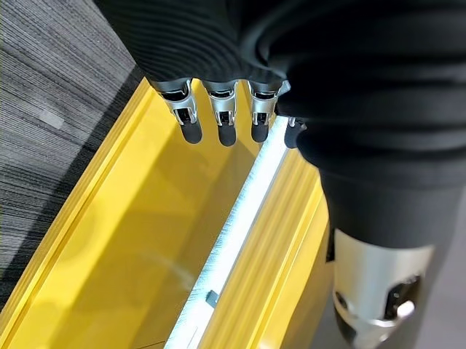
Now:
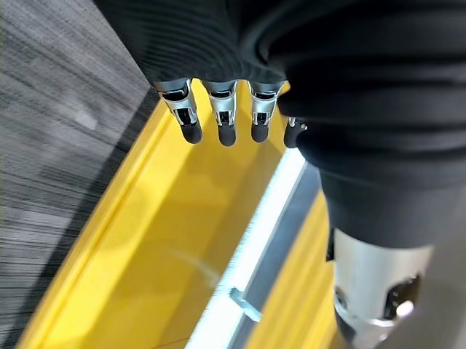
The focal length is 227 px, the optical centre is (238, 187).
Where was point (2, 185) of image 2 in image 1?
out of view
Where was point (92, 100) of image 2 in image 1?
[58, 99]
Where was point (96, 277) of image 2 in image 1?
[58, 279]
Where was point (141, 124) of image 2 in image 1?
[110, 125]
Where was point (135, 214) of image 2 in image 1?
[101, 214]
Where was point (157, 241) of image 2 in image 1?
[126, 242]
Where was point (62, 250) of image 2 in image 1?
[24, 254]
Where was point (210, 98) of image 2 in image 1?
on the gripper
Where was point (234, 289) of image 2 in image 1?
[211, 292]
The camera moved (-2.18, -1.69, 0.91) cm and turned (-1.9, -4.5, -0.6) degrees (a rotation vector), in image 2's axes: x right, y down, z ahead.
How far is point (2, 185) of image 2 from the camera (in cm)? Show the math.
In image 1: out of view, so can't triangulate
Depth by eye: about 37.2 cm
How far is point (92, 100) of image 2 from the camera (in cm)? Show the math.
In image 1: (58, 99)
Lens distortion: small
Without the rotation = (58, 99) rotated by (1.9, 4.5, 0.6) degrees = (84, 94)
Parallax in x = 84 - 92 = -8 px, too small to triangulate
Depth by eye: about 43.4 cm
